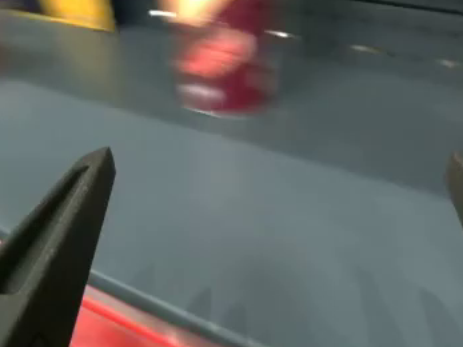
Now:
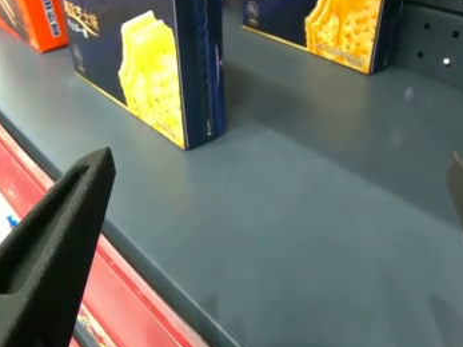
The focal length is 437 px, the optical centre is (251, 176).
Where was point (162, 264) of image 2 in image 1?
out of view
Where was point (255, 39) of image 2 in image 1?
[14, 18]
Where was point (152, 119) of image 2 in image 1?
out of view
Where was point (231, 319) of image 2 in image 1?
out of view
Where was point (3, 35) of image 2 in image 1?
out of view
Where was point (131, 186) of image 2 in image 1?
out of view
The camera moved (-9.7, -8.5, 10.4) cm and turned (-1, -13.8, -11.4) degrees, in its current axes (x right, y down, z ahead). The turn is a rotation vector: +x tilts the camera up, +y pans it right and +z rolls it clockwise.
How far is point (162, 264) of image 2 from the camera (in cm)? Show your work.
Same point in image 1: out of view, so can't triangulate
Depth ≈ 19.7 cm
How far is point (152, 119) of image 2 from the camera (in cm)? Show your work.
Same point in image 1: out of view, so can't triangulate
Depth ≈ 27.0 cm
